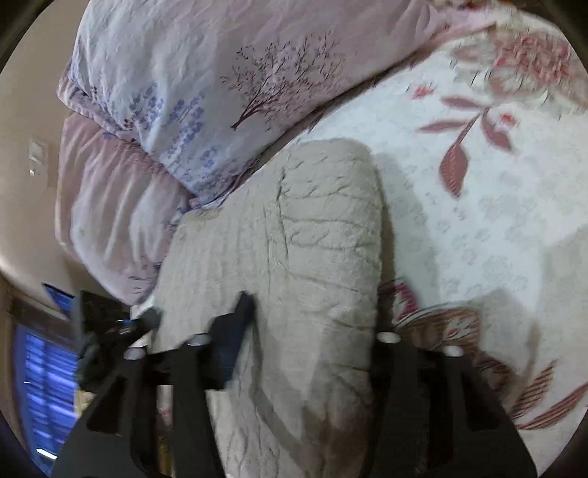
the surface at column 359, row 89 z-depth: 0.187 metres
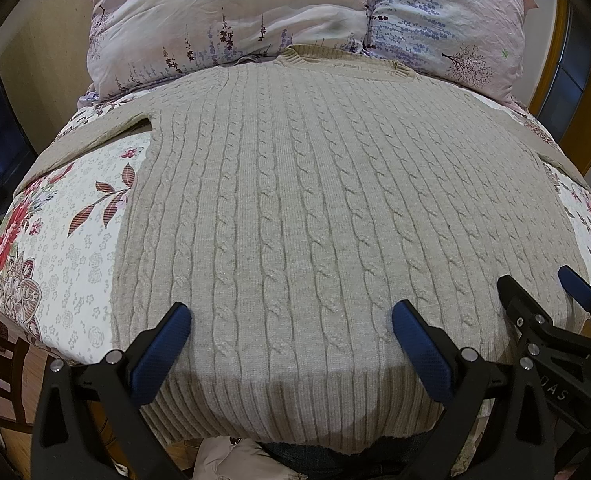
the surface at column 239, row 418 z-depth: 0.086 metres
